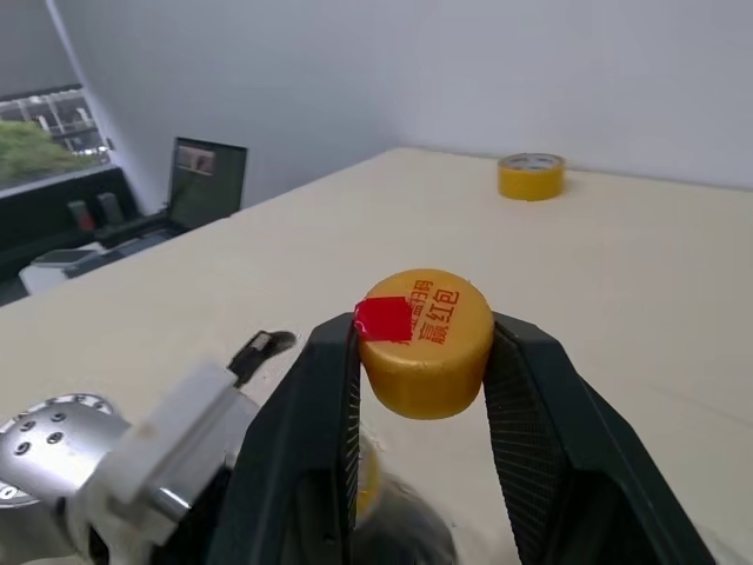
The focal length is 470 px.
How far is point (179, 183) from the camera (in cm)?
99.7
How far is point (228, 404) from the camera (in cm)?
15.1
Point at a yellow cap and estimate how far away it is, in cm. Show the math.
Pixel: (430, 324)
Endpoints: (424, 268), (424, 419)
Apparent span = 419 - 268 = 151 px
Actual span ≈ 3.2 cm
Distance = focal length × actual span / apparent span = 470 × 3.2 / 151 = 10.0 cm
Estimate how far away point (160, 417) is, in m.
0.138
